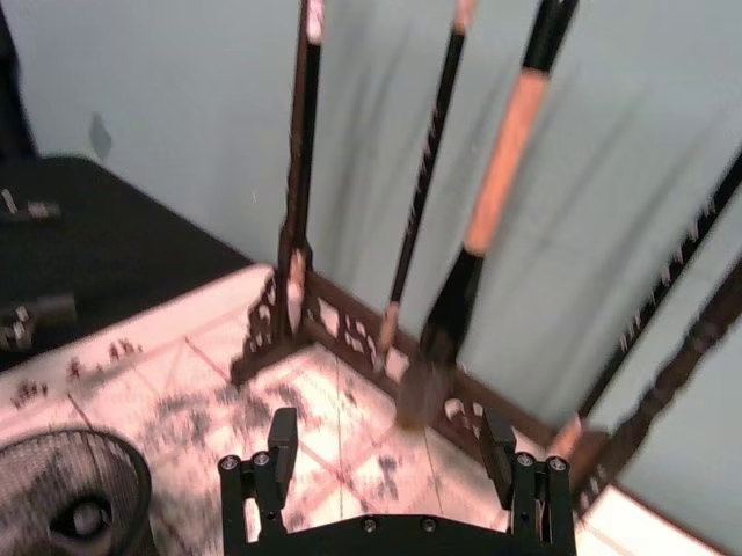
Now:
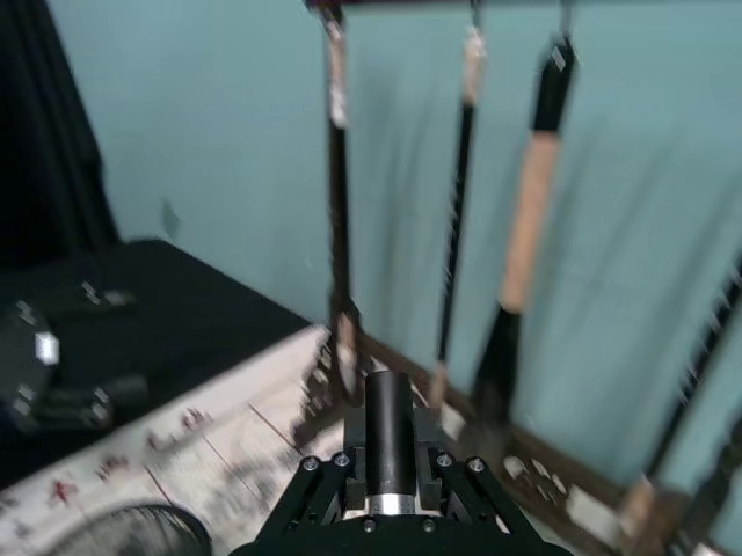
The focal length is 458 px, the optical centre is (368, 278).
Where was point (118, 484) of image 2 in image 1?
[36, 410]
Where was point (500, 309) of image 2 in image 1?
[461, 253]
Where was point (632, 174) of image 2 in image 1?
[596, 135]
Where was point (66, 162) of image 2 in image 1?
out of view
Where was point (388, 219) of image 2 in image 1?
[346, 158]
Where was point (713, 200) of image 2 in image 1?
[665, 169]
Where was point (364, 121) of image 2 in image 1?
[331, 48]
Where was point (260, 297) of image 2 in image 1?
[200, 229]
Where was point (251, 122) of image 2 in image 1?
[202, 34]
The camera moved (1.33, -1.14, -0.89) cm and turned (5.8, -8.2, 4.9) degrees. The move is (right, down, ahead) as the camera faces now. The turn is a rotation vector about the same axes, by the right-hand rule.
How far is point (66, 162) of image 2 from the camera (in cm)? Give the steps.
Match in image 1: out of view, so can't triangulate
Estimated depth: about 83.0 cm
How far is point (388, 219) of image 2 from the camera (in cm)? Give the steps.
Match in image 1: (346, 158)
Lens distortion: small
Without the rotation = (346, 158) rotated by (-5.8, 8.2, -4.9) degrees = (403, 206)
Disparity in x = 403 - 388 = 15 px
Pixels from centre = 403 - 368 = 35 px
Depth = (focal length * move right - pixels from centre * move ahead) / disparity = (458 * 1.33 - 35 * (-0.89)) / 15 = (609.14 - (-31.15)) / 15 = 640.29 / 15 = 42.7 cm
